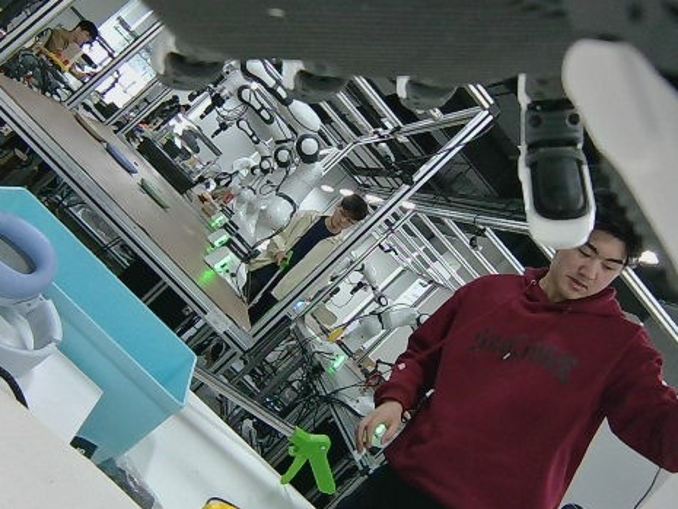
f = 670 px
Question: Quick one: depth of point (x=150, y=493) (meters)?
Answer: 0.713 m.

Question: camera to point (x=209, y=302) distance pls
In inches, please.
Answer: 88.6 in.

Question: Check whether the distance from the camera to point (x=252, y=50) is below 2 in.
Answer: Nope.

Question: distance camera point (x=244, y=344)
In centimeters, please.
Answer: 228.0 cm.

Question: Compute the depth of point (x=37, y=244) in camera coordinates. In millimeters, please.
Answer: 656 mm.

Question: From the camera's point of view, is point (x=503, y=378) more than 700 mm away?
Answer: Yep.

